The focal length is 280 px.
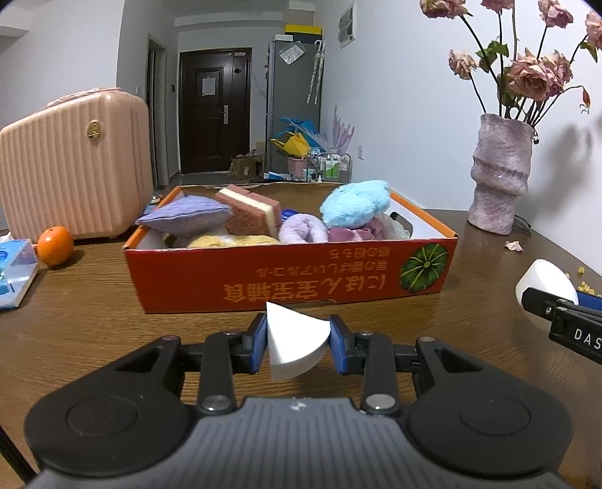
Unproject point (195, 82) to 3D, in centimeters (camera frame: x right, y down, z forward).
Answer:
(-168.6, -274.5, 374.5)

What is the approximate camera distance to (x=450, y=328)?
245 millimetres

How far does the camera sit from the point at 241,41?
354.1cm

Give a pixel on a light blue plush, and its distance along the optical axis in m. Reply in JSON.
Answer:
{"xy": [356, 203], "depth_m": 0.304}

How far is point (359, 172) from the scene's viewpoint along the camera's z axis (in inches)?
72.81

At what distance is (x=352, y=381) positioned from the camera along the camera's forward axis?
0.193 m

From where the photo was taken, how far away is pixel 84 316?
0.744 ft

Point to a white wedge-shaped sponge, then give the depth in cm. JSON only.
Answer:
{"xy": [291, 342], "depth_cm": 12.9}

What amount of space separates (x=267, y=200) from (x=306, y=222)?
54mm

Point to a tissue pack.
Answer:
[14, 271]

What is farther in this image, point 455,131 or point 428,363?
point 455,131

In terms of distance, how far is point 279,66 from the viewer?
243.5 centimetres

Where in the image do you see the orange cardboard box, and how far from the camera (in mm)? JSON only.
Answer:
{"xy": [294, 280], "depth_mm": 252}

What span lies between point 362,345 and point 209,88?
483.4 cm

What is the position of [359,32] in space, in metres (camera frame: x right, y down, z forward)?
(0.423, -1.543, 1.503)

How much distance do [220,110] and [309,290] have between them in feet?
15.228

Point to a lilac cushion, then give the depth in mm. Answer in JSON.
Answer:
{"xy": [183, 216], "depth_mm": 253}

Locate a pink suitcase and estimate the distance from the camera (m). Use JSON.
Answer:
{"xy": [71, 169], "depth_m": 0.310}

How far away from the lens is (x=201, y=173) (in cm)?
439.6

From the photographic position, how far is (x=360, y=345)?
0.339ft

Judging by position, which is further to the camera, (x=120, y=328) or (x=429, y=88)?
(x=429, y=88)

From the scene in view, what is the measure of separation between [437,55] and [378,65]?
606mm

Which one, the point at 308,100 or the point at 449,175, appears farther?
the point at 308,100
